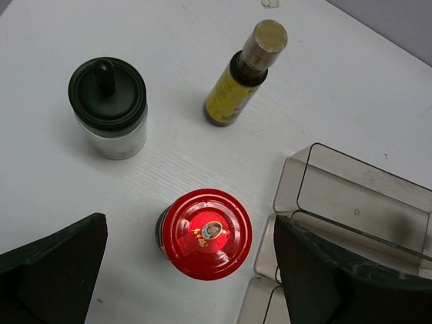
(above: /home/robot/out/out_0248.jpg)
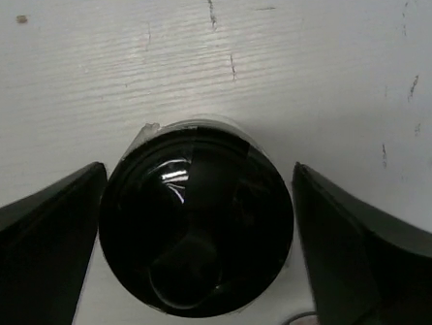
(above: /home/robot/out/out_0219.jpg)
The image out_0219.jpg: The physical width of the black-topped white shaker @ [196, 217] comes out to 0.06 meters.
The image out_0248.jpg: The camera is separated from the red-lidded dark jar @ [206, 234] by 0.21 meters.
